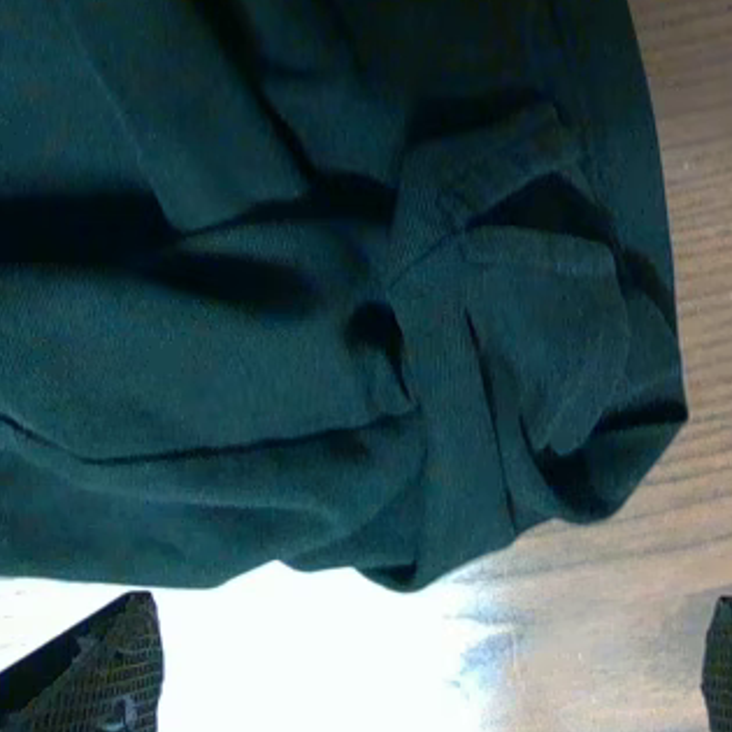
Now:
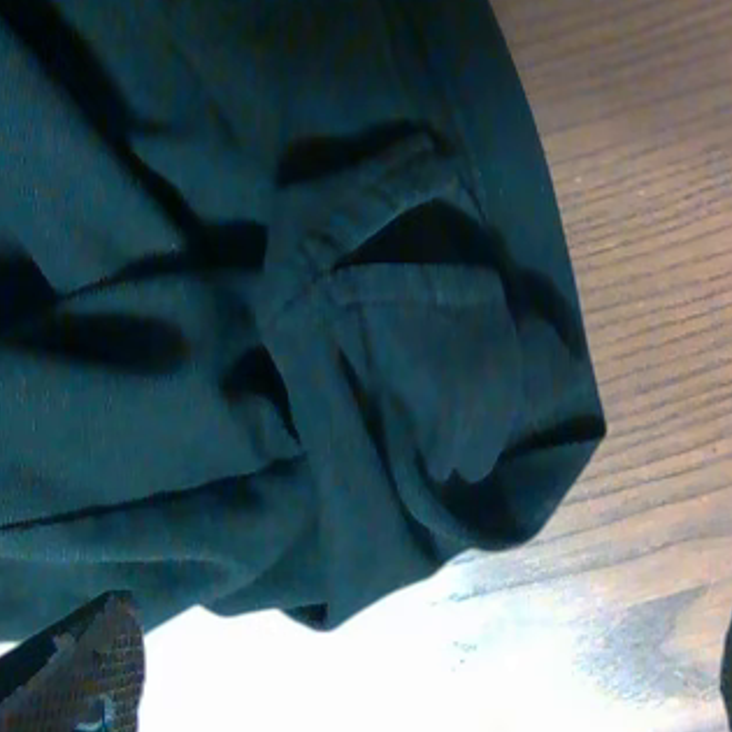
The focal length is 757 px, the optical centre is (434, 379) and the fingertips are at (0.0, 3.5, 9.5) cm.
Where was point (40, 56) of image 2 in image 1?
out of view
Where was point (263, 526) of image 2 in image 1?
[367, 480]
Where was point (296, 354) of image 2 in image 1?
[422, 308]
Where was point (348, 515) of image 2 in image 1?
[454, 474]
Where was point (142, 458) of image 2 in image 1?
[256, 403]
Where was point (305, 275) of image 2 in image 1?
[440, 230]
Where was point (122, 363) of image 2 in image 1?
[247, 305]
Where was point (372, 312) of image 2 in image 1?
[499, 273]
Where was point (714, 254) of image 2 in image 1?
out of view
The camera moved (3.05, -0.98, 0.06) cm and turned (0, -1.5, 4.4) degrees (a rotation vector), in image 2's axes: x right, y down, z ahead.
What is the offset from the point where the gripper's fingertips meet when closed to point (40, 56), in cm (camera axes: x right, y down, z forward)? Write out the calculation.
In image 1: out of view, so can't triangulate
Depth ≈ 16.7 cm
Right of the camera = (x - centre x) · depth / focal length = (40 - 434) · 16.7 / 757 = -8.7 cm
Down from the camera = (y - centre y) · depth / focal length = (56 - 379) · 16.7 / 757 = -7.1 cm
Offset = (right, down, depth) - fingertips = (-8.7, -7.1, 16.7) - (0.0, 3.5, 9.5) = (-8.7, -10.6, 7.2) cm
Would the fingertips close on that exact spot? no
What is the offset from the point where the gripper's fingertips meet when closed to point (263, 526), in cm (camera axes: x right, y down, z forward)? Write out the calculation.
In image 1: (367, 480)
Lens distortion: small
Without the rotation = (367, 480) rotated by (0, 1.5, -4.4) degrees = (395, 484)
Shift in x = 395 - 263 = 132 px
Pixels from centre = 395 - 434 = -39 px
Depth = (focal length · move right - pixels from centre · move ahead) / shift = (757 · 3.05 - (-39) · 0.06) / 132 = (2308.85 - (-2.34)) / 132 = 2311.19 / 132 = 17.5 cm
Right of the camera = (x - centre x) · depth / focal length = (263 - 434) · 17.5 / 757 = -4.0 cm
Down from the camera = (y - centre y) · depth / focal length = (526 - 379) · 17.5 / 757 = 3.4 cm
Offset = (right, down, depth) - fingertips = (-4.0, 3.4, 17.5) - (0.0, 3.5, 9.5) = (-4.0, -0.1, 8.0) cm
Would the fingertips close on that exact spot? no
